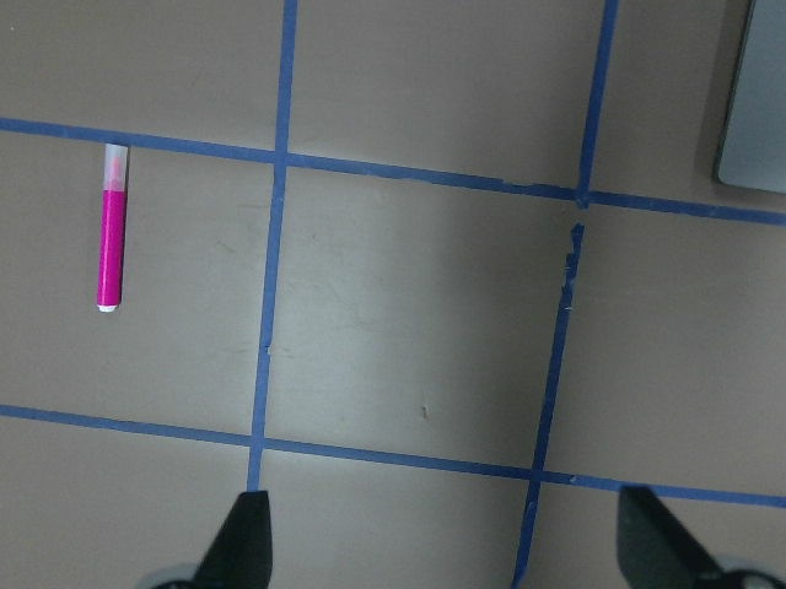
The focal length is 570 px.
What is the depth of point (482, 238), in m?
0.460
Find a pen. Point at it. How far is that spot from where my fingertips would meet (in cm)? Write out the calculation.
Where the fingertips would meet: at (440, 500), depth ≈ 16.0 cm
Pen: at (116, 160), depth ≈ 44.9 cm
Forward = object depth - fingertip depth = 44.9 - 16.0 = 28.9 cm
Right of the fingertips ≈ -23.4 cm
Down from the fingertips ≈ -16.6 cm
Straight-line distance = √(forward² + right² + down²) = √(28.9² + (-23.4)² + (-16.6)²) = 40.7 cm
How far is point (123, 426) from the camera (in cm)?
48.9
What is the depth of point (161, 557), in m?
0.510
